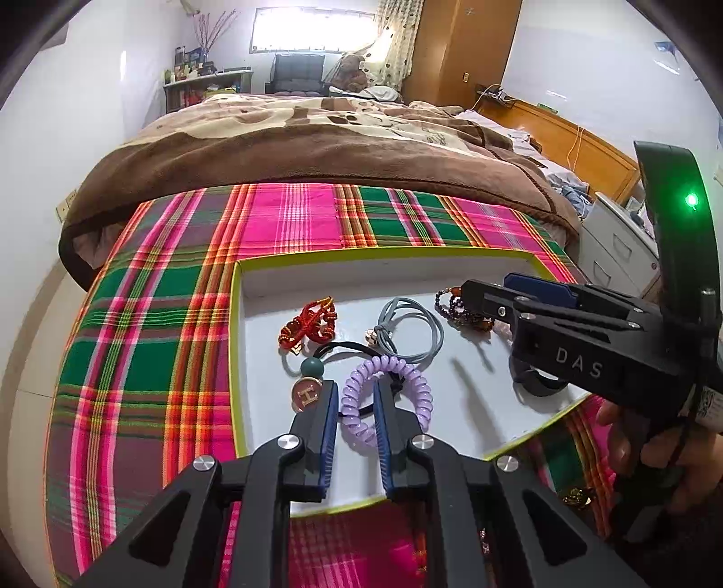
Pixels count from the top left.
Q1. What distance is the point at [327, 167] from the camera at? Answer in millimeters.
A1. 565 millimeters

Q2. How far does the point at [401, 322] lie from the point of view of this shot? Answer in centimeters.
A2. 19.6 centimeters

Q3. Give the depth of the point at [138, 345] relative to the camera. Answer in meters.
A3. 0.147 meters

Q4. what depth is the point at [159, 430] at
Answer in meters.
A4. 0.118 meters

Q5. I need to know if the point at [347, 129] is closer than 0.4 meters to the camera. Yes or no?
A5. no

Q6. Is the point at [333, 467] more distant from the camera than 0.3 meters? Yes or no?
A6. no

